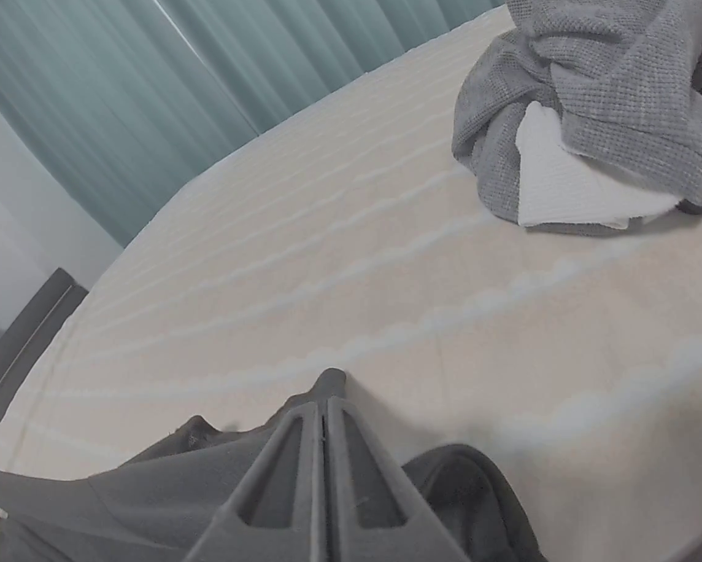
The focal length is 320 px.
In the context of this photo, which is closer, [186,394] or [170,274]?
[186,394]

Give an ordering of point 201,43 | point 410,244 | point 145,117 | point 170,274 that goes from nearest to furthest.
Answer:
point 410,244 < point 170,274 < point 201,43 < point 145,117

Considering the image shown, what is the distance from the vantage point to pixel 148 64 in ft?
3.744

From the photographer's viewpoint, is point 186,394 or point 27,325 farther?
point 27,325

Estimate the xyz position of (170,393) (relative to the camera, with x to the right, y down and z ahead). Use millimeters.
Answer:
(-170, 112, 272)

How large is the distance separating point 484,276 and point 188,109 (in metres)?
1.670

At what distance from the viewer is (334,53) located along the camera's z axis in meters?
1.112

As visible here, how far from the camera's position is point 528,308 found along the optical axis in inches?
6.51

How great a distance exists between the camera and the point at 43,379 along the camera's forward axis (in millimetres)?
528

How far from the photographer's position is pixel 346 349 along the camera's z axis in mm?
212

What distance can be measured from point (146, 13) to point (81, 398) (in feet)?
5.246

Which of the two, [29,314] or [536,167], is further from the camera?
[29,314]

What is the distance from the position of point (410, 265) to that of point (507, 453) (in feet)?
0.460

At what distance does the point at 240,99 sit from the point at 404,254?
4.690 ft

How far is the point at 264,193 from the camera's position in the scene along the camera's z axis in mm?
530

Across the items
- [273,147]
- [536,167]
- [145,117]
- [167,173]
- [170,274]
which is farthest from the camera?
[167,173]

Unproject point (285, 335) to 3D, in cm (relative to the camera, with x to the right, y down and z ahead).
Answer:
(-5.2, 4.4, 25.2)

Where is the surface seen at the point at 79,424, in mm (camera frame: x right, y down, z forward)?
(-353, 205, 320)

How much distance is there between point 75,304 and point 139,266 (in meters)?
1.757

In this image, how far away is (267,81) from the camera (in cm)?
121.5

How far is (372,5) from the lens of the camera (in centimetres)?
96.7

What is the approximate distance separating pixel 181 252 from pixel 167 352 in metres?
0.296

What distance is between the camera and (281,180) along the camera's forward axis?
0.533m
